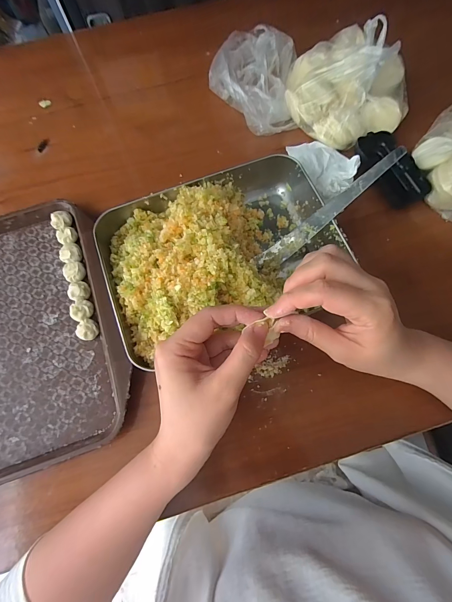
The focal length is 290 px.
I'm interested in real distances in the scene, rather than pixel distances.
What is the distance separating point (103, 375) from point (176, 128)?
14.20 inches

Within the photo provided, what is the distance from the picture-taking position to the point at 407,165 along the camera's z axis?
1.245ft

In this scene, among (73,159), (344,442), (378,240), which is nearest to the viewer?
(344,442)

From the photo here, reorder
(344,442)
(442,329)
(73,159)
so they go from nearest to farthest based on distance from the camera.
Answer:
1. (344,442)
2. (442,329)
3. (73,159)

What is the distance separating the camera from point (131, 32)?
22.15 inches

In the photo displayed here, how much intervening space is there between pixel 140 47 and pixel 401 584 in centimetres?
83.6

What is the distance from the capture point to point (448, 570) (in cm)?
21.0

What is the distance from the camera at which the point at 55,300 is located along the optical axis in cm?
34.8

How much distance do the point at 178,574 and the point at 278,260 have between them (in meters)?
0.349

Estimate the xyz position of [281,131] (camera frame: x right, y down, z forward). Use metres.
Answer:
(0.081, -0.246, 0.424)

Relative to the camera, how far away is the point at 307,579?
0.226m

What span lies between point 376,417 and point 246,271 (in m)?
0.200

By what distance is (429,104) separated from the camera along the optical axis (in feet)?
3.123

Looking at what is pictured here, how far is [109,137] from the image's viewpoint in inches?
16.89

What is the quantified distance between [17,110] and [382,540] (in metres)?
0.710

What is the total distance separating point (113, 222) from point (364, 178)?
28.6 cm

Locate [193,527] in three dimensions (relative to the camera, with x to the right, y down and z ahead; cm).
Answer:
(-4.1, 28.3, 36.5)

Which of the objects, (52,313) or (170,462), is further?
(52,313)

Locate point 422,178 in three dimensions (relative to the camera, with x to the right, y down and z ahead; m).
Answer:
(0.247, -0.154, 0.367)

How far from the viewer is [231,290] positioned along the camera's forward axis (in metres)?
0.299

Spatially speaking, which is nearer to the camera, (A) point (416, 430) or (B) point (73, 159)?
(A) point (416, 430)

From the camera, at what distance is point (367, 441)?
0.299 metres
